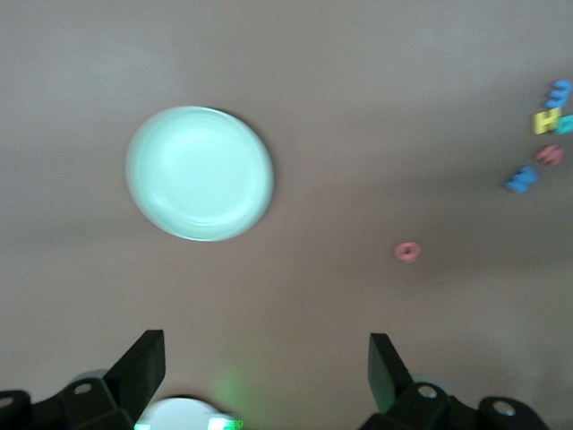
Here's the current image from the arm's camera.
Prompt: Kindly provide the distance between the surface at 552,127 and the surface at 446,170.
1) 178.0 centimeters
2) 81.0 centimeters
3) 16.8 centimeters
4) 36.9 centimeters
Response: 3)

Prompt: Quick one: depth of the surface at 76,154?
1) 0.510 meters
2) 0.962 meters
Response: 1)

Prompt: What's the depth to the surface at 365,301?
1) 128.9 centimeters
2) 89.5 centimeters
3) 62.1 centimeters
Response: 3)

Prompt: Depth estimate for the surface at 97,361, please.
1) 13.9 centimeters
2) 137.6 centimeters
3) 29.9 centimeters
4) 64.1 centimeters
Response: 4)

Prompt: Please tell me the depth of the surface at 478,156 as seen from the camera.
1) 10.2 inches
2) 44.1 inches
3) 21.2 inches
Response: 3)

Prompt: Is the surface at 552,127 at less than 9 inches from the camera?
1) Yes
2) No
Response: 2)

